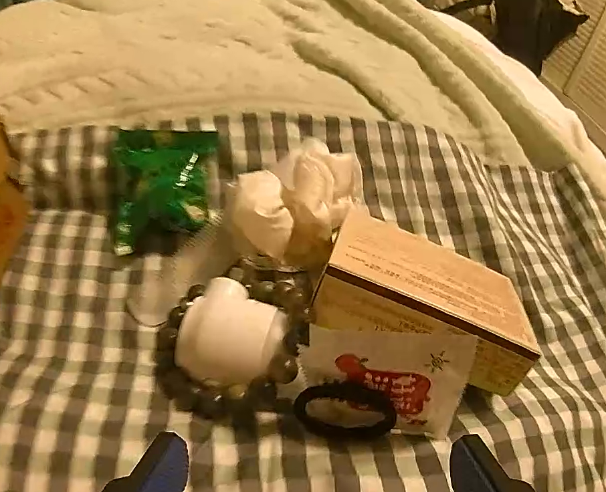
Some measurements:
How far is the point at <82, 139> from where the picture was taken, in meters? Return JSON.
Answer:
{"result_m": 0.239}
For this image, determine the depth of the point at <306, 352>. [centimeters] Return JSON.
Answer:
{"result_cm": 14.9}
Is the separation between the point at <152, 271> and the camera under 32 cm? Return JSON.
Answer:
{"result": true}
